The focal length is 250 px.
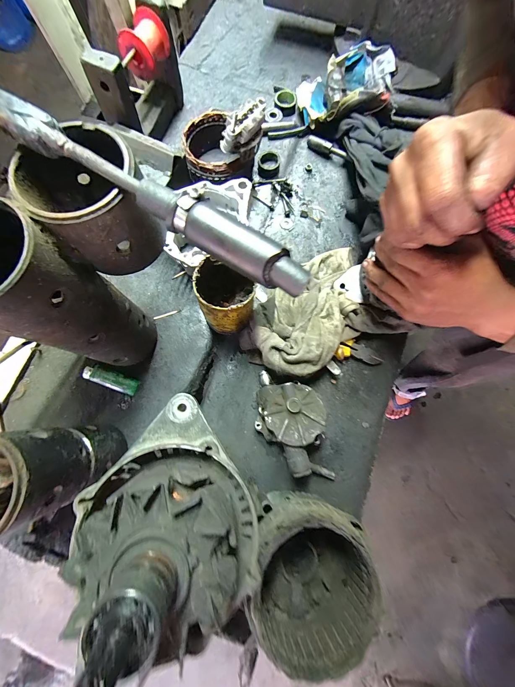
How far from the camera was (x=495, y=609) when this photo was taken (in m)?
1.055

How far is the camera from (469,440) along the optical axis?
1134 mm

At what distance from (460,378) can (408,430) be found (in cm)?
57.8

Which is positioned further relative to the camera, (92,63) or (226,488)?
(92,63)

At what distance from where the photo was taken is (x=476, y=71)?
0.227 meters

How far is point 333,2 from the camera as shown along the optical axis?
44.3 cm

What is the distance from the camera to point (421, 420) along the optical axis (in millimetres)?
1165

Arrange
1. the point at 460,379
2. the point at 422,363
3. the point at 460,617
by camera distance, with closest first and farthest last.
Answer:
the point at 460,379
the point at 422,363
the point at 460,617

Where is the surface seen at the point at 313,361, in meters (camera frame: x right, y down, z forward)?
(0.078, 0.025, 0.352)

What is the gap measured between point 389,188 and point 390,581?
1389mm

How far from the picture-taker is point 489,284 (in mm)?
246

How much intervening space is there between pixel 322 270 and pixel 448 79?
0.439 meters

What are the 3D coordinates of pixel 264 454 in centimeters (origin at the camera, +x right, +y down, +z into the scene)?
(1.1, 16.2, 37.4)

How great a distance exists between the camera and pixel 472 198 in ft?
0.570

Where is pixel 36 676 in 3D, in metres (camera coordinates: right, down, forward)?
(-1.055, 1.592, 1.217)

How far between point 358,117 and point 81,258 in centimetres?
48.7

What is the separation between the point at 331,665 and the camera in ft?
0.730

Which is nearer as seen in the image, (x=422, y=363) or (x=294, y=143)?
(x=294, y=143)

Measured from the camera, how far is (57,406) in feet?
1.188

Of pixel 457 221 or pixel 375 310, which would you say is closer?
pixel 457 221

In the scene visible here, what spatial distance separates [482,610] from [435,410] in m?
0.816

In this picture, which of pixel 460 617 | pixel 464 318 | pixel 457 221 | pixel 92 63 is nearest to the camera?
pixel 457 221

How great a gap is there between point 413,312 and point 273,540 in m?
0.274
